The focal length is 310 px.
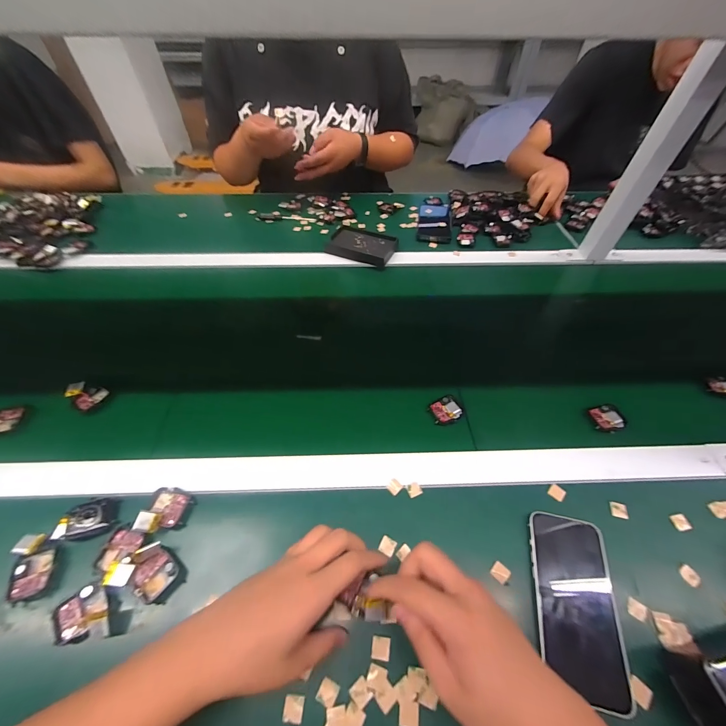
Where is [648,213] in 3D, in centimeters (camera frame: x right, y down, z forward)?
(70.0, -36.6, 77.0)

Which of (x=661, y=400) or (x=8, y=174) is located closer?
(x=661, y=400)

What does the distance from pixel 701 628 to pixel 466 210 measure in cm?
76.3

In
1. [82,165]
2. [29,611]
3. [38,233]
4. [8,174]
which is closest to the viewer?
[29,611]

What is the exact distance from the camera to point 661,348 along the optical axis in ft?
1.949

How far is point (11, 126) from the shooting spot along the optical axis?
0.816m

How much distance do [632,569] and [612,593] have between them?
0.044 meters

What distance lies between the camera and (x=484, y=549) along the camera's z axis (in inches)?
14.13

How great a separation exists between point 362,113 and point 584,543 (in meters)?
0.965

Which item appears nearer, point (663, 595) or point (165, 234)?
point (663, 595)

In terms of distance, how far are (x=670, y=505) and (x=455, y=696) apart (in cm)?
33.3

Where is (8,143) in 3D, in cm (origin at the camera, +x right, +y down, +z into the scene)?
(-95.3, -59.0, 84.3)

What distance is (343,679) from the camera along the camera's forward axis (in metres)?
0.272

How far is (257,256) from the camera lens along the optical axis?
64.5 centimetres

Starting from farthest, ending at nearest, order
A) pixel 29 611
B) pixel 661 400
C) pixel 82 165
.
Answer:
1. pixel 82 165
2. pixel 661 400
3. pixel 29 611

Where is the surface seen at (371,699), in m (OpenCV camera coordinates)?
(0.007, 0.284, 0.265)

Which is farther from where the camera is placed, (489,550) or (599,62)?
(599,62)

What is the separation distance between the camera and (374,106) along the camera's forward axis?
0.792 meters

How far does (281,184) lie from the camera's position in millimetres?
979

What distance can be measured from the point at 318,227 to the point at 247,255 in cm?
19.0

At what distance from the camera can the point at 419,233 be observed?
72.4 cm

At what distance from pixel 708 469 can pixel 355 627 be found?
45.7 cm

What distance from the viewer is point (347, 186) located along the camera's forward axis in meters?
0.987
